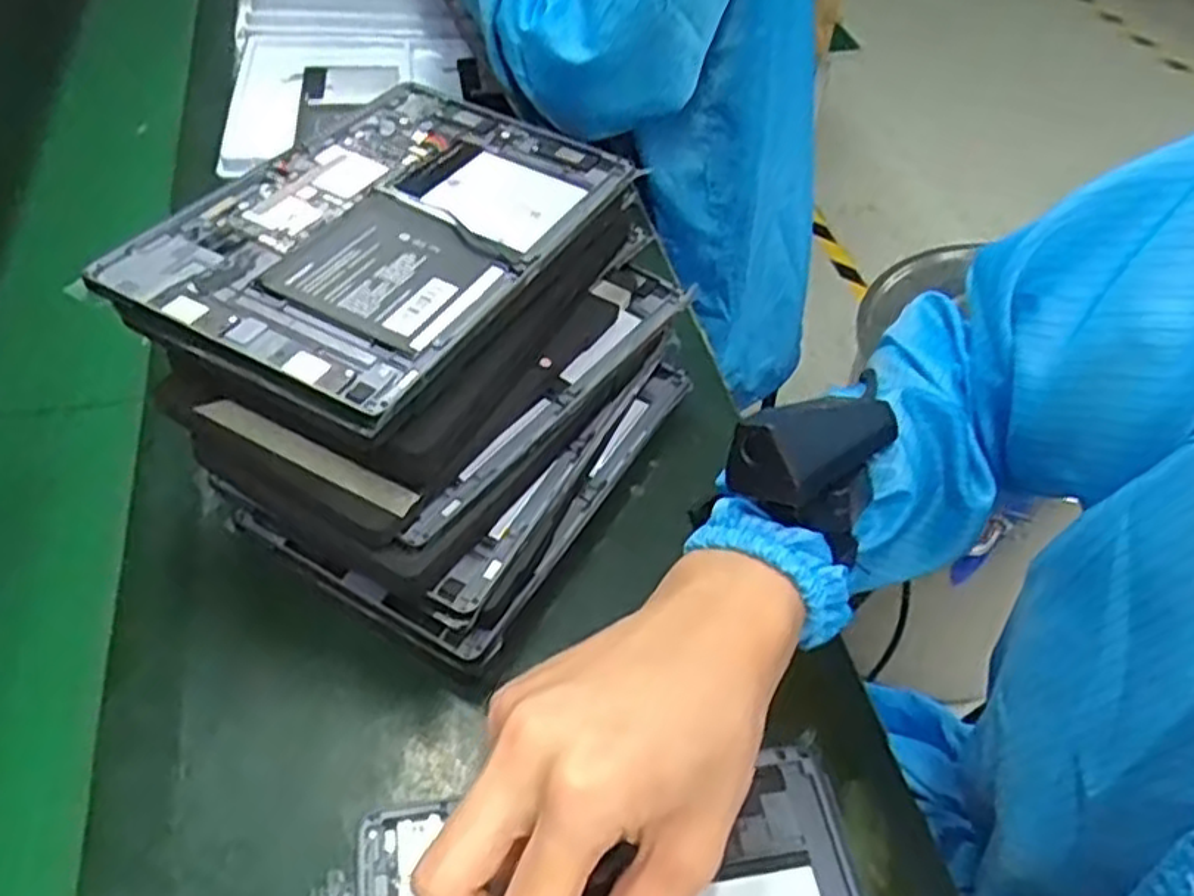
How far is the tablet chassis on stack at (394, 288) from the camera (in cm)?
46.6
